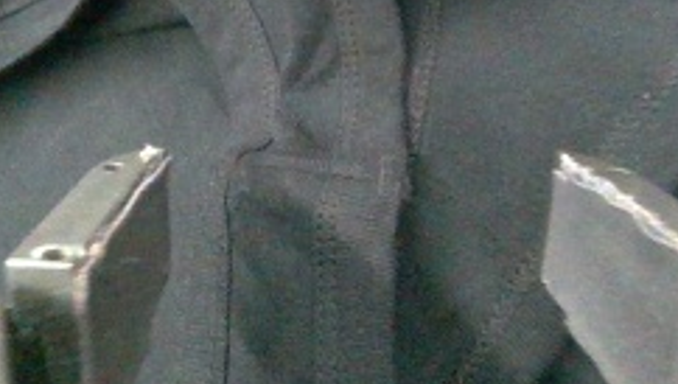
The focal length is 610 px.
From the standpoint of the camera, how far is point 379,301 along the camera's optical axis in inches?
4.97

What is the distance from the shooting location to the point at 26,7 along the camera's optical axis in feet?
0.631

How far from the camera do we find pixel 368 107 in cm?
13.4

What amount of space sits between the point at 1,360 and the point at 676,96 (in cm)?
12.6

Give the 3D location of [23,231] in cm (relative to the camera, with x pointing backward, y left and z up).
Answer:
(-16.2, 8.6, -1.1)

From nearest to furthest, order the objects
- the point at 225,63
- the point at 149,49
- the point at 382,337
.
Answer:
the point at 382,337, the point at 225,63, the point at 149,49

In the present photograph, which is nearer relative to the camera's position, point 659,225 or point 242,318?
point 659,225

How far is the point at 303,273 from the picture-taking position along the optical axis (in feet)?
0.433

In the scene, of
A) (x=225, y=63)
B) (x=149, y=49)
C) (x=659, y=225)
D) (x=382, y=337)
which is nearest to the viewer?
(x=659, y=225)

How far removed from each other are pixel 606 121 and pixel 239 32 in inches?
3.25

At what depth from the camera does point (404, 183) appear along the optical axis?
12.8cm

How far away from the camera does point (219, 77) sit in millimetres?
148

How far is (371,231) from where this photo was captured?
0.126m

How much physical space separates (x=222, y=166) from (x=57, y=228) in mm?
78

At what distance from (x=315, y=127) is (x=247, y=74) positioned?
0.069 ft

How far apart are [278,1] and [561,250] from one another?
7.9 centimetres

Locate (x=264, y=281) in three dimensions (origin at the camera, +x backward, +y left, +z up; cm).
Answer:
(-13.7, 1.7, -2.0)

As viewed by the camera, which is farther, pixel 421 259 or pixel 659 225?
pixel 421 259

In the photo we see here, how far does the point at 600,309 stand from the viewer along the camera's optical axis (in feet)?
0.284

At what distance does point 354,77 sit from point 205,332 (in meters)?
0.067

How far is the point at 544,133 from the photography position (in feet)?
0.436

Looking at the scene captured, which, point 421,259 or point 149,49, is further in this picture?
point 149,49

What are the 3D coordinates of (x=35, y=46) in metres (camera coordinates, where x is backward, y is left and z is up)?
(-0.177, 0.093, 0.044)
